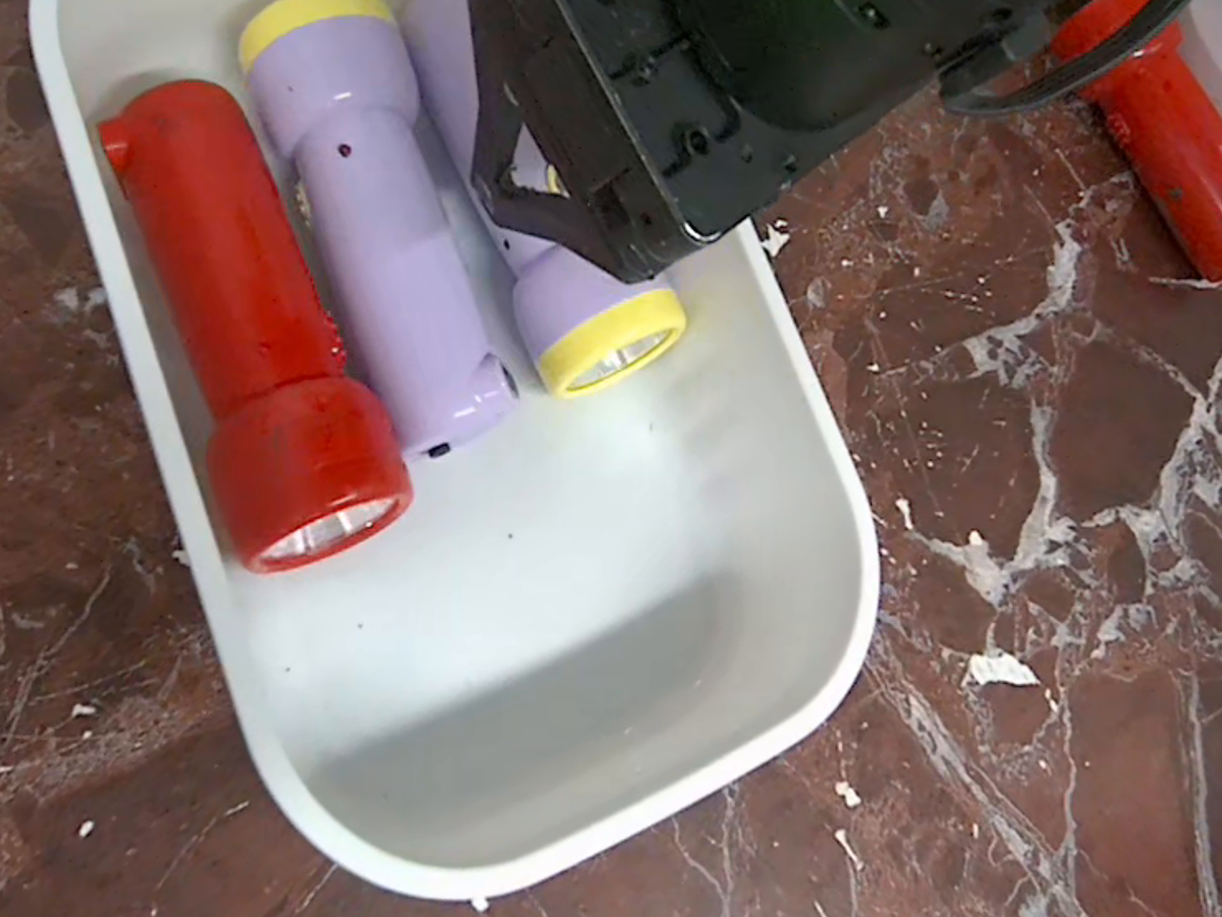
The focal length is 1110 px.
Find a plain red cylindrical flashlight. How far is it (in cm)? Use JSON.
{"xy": [303, 446], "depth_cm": 26.6}
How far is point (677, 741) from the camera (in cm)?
29.3
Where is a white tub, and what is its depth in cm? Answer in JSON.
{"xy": [600, 627], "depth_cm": 32.4}
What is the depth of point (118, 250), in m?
0.24
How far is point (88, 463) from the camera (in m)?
0.29
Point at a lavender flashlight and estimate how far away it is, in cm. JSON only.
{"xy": [324, 55], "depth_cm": 29.9}
